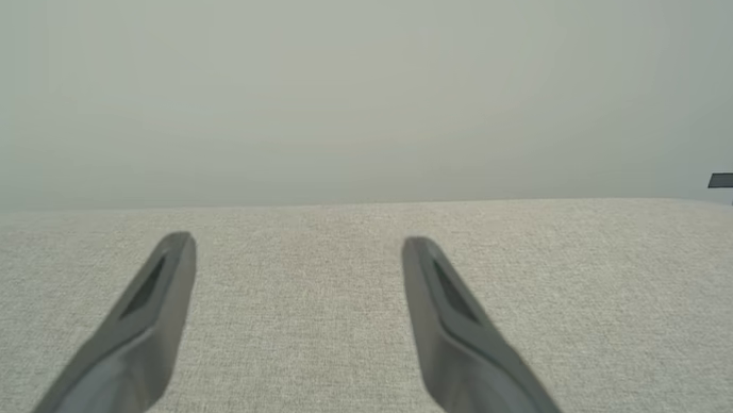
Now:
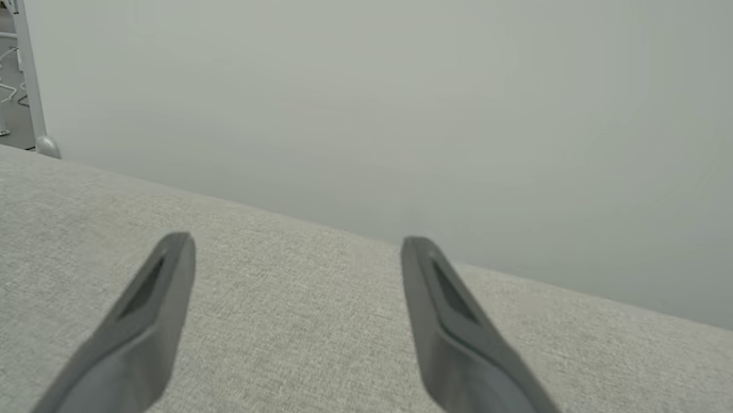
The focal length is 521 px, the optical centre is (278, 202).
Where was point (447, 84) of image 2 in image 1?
[248, 82]
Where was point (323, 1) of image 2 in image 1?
[139, 39]
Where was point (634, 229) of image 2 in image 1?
[402, 153]
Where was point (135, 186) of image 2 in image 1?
[24, 215]
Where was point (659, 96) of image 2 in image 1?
[386, 59]
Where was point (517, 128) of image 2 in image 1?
[305, 102]
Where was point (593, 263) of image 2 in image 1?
[385, 185]
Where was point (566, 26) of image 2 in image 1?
[313, 24]
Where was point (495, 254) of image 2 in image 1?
[320, 199]
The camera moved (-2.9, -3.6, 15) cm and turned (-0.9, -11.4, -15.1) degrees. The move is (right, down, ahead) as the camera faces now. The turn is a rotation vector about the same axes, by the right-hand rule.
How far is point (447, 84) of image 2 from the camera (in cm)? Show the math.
Match in image 1: (248, 82)
Lens distortion: small
With the camera's turn undone = (248, 82) rotated by (0.9, 11.4, 15.1) degrees = (385, 82)
Shift in x = 385 - 447 = -62 px
Pixels from centre = 385 - 278 = 107 px
Depth = (focal length · move right - pixels from centre · move ahead) / shift = (521 · (-2.9) - 107 · 15) / (-62) = (-1510.9 - 1605) / (-62) = -3115.9 / (-62) = 50.3 cm
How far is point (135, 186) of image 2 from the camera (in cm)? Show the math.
Match in image 1: (24, 215)
Lens distortion: small
With the camera's turn undone = (24, 215) rotated by (0.9, 11.4, 15.1) degrees = (147, 157)
Shift in y = 157 - 186 = -29 px
Pixels from centre = 157 - 202 = -45 px
Depth = (focal length · move down - pixels from centre · move ahead) / shift = (521 · (-3.6) - (-45) · 15) / (-29) = (-1875.6 - (-675)) / (-29) = -1200.6 / (-29) = 41.4 cm
